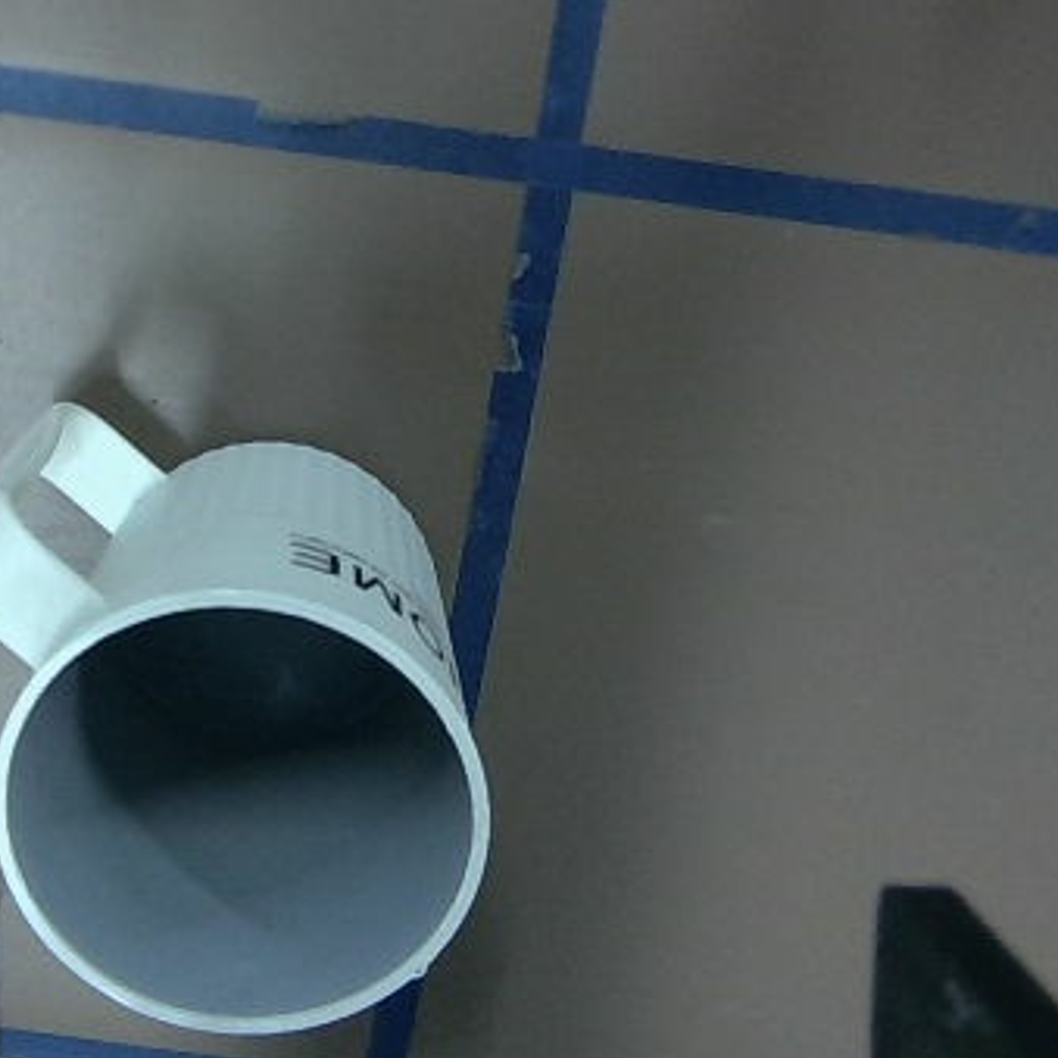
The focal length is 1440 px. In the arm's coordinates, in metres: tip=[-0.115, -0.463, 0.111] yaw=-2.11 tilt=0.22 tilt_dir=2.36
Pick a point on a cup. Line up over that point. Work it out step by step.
Cup: at (195, 853)
Where the gripper would land: (415, 672)
Error right in the image ~ -0.040 m
Error up in the image ~ -0.056 m
Image right, in the arm's axes = (cos(yaw), sin(yaw)) = (cos(-2.11), sin(-2.11)) = (-0.513, -0.858)
Image up, in the arm's axes = (-sin(yaw), cos(yaw)) = (0.858, -0.513)
Move = error right * image right + error up * image up = -0.040 * (-0.513, -0.858) + (-0.056) * (0.858, -0.513) = (-0.028, 0.063) m
Target = tip + move = (-0.115, -0.463) + (-0.028, 0.063) = (-0.143, -0.400) m
Length of the move = sqrt((-0.028)**2 + 0.063**2) = 0.069 m
Lined up before moving (within 0.02 m)? 0.069 >= 0.02, so no
